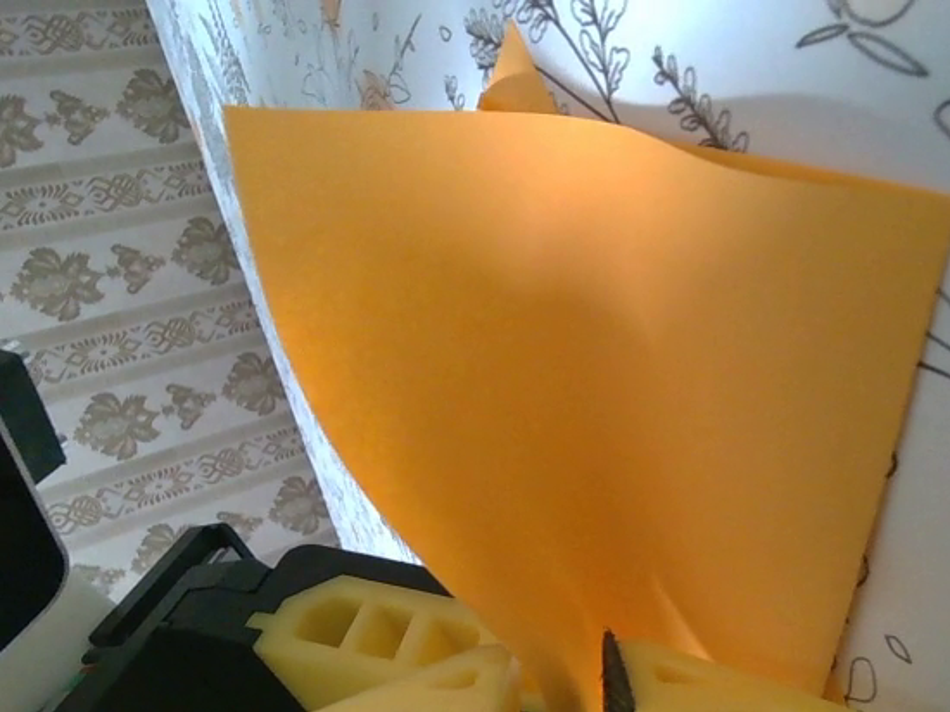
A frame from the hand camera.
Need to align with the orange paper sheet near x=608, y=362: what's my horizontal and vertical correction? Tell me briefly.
Jog 0.5cm right and 4.1cm up.
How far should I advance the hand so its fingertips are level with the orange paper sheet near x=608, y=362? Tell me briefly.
Around 1.2cm to go.
